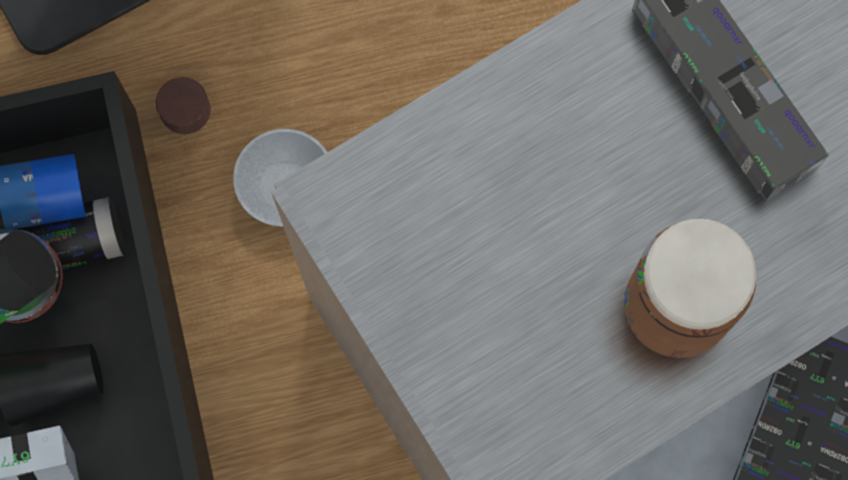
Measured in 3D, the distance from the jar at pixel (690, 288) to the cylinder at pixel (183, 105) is 71 cm.
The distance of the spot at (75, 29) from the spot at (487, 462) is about 74 cm.
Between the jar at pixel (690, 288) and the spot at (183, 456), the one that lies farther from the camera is the spot at (183, 456).
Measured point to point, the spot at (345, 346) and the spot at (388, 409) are 10 cm apart.
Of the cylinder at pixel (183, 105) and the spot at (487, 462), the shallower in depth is the spot at (487, 462).
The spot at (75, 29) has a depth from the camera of 173 cm.
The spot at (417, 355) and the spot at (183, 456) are 36 cm apart.
